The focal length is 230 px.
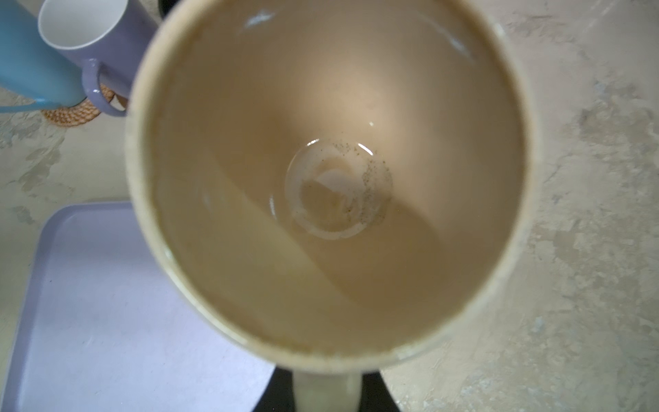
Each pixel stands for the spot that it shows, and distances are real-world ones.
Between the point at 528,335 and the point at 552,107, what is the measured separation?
0.23 m

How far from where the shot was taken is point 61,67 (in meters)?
0.27

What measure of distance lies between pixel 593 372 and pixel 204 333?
36.1 centimetres

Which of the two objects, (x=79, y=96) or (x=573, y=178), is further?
(x=79, y=96)

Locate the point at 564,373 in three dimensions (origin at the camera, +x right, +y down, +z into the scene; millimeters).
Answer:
(214, 143, 207)

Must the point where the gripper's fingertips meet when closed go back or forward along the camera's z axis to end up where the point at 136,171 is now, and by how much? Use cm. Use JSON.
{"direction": "back", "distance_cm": 4.7}

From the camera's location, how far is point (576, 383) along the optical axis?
205 millimetres

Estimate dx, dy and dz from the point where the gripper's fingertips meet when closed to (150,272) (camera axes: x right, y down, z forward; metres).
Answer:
(-0.186, 0.019, 0.154)

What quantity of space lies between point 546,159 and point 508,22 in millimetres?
174

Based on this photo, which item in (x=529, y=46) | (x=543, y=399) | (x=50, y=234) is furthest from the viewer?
(x=529, y=46)

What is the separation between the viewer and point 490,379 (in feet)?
0.69

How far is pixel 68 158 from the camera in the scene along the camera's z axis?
0.29 metres

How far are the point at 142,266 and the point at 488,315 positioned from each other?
1.168 ft

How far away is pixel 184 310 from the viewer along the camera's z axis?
23.7 centimetres

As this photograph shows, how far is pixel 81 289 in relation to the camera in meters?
0.25

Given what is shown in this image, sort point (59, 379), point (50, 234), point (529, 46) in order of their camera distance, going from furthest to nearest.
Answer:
point (529, 46) → point (50, 234) → point (59, 379)

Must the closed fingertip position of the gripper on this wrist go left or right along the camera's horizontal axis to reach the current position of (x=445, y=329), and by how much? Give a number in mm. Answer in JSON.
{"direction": "right", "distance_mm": 25}

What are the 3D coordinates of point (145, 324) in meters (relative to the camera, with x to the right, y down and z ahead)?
(-0.183, 0.117, 0.236)

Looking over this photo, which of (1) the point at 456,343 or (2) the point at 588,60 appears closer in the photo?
(1) the point at 456,343

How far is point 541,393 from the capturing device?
0.673 ft

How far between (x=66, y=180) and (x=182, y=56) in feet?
1.21

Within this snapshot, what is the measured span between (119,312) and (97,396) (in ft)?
0.23

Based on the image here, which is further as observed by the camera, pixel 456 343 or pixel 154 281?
pixel 154 281

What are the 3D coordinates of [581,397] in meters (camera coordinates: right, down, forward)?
(0.224, 0.159, 0.203)

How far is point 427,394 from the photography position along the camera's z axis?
0.21 metres

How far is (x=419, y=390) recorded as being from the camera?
0.694 ft

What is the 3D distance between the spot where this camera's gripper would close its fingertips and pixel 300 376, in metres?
0.03
